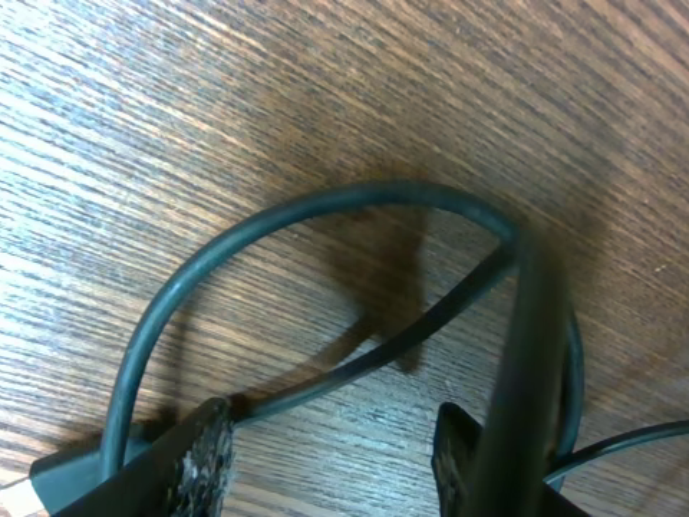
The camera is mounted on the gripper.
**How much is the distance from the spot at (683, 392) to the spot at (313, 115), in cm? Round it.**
12 cm

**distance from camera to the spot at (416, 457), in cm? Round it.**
12 cm

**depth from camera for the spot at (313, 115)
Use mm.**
79 mm

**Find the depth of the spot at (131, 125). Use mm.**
75 mm

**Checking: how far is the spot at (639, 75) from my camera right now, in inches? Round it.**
3 in

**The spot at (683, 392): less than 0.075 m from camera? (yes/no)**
no

